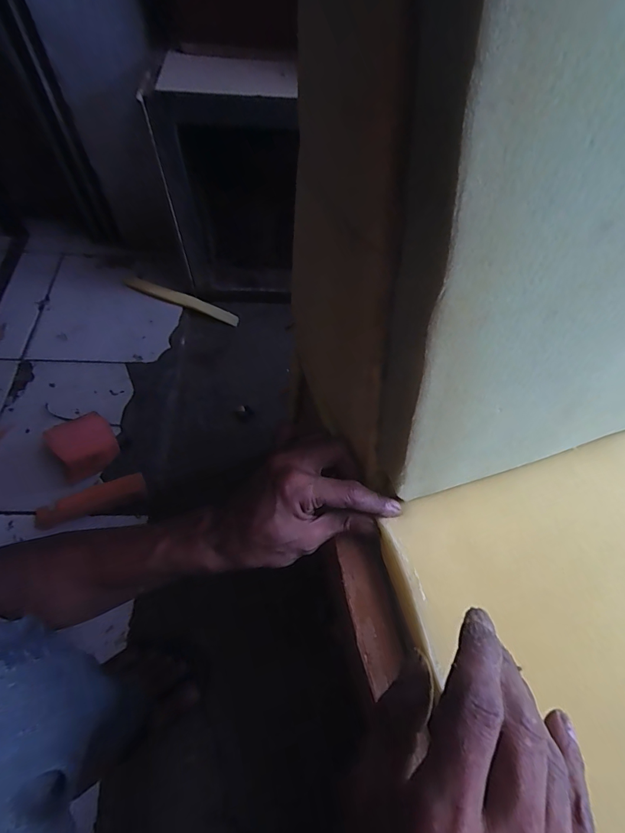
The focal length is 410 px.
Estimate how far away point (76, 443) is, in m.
0.669
